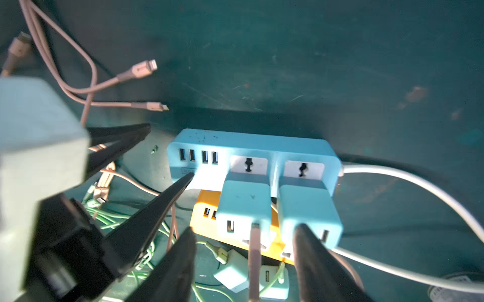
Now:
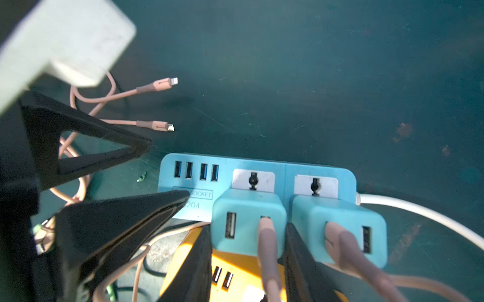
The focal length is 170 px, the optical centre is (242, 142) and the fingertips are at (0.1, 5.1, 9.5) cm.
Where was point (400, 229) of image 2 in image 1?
[378, 182]
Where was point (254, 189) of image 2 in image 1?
[249, 171]
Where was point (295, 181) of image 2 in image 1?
[285, 165]
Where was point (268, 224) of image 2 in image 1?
[256, 233]
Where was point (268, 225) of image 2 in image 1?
[256, 234]
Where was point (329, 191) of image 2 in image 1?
[315, 173]
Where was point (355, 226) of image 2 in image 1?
[318, 228]
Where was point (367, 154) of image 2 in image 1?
[365, 123]
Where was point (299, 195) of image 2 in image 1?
[285, 184]
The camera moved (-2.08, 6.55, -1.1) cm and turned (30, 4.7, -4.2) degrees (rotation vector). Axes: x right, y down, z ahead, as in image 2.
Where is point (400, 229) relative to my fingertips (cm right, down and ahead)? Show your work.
Match in image 1: (378, 182)
Lens distortion: small
Without the rotation = (378, 182) rotated by (-30, -4.7, 4.2) degrees = (389, 308)
Shift in y = 308 − 229 = 79 px
Pixels from centre = 308 − 142 = 166 px
Depth = (focal length × move down − pixels from centre × move ahead) ÷ shift = (170 × 6.55 − 166 × (-1.1)) ÷ 79 = (1113.5 − (-182.6)) ÷ 79 = 1296.1 ÷ 79 = 16.4 cm
Right of the camera ≈ 15.3 cm
Down from the camera ≈ 7.9 cm
Offset = (right, down, depth) − fingertips = (15.3, 7.9, 16.4) − (0.1, 5.1, 9.5) = (15.2, 2.8, 6.9) cm
Between the fingers? no
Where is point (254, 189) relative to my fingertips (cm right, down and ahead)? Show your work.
Match in image 1: (249, 171)
Lens distortion: small
Without the rotation = (249, 171) rotated by (-30, -4.7, 4.2) degrees = (228, 283)
Shift in y = 283 − 189 = 94 px
Pixels from centre = 283 − 142 = 141 px
Depth = (focal length × move down − pixels from centre × move ahead) ÷ shift = (170 × 6.55 − 141 × (-1.1)) ÷ 94 = (1113.5 − (-155.1)) ÷ 94 = 1268.6 ÷ 94 = 13.5 cm
Right of the camera ≈ 1.0 cm
Down from the camera ≈ 3.5 cm
Offset = (right, down, depth) − fingertips = (1.0, 3.5, 13.5) − (0.1, 5.1, 9.5) = (0.9, -1.6, 4.0) cm
Between the fingers? no
